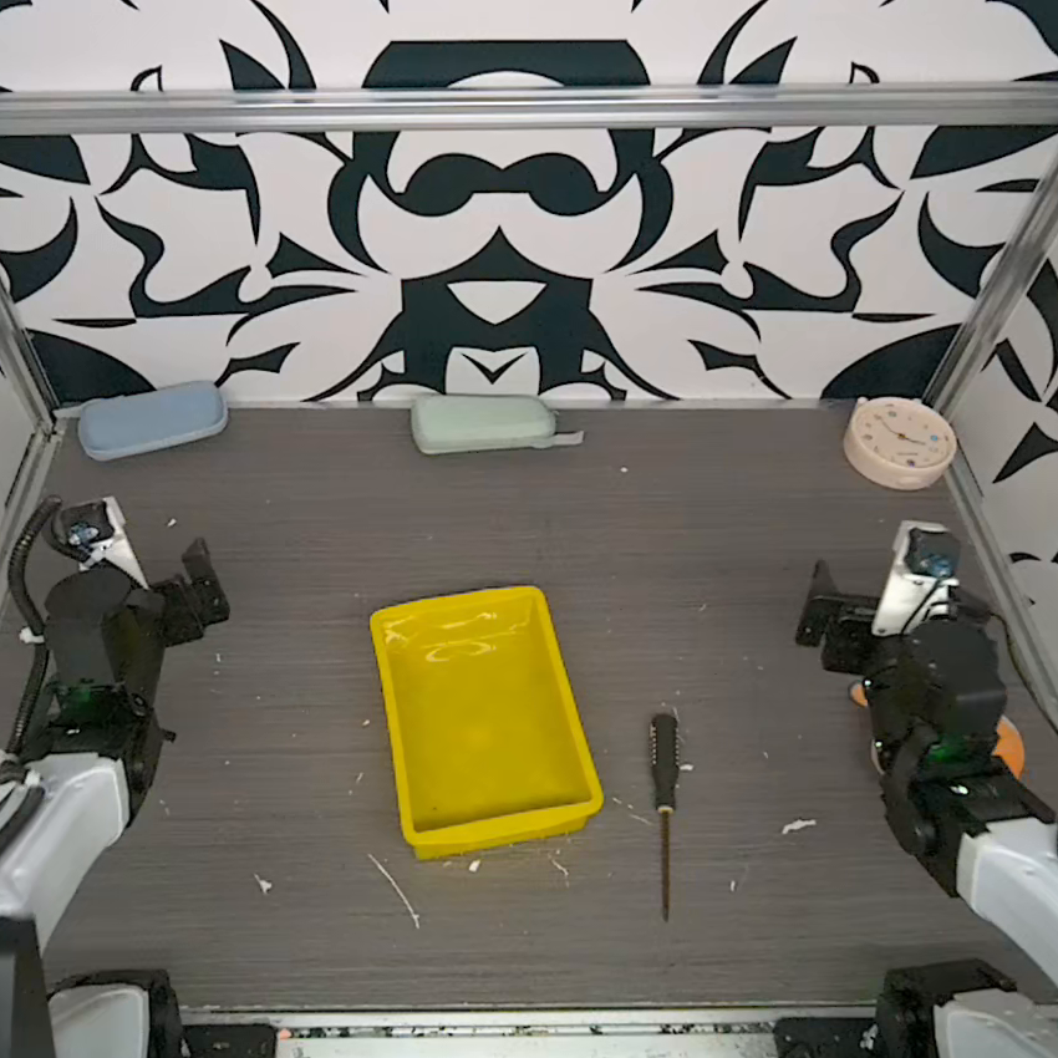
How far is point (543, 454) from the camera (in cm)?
117.5
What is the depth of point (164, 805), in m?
0.90
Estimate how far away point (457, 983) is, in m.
0.80
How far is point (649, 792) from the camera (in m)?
0.91
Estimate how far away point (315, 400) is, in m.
1.28
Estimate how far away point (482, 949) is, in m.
0.82
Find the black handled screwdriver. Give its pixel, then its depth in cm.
(662, 738), 92.3 cm
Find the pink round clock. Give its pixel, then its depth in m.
(898, 442), 1.165 m
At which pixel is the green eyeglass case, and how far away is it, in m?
(440, 426), 1.171 m
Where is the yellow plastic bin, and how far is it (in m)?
(487, 744), 0.930 m
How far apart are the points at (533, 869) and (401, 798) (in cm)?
14.6
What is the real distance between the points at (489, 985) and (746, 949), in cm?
22.5
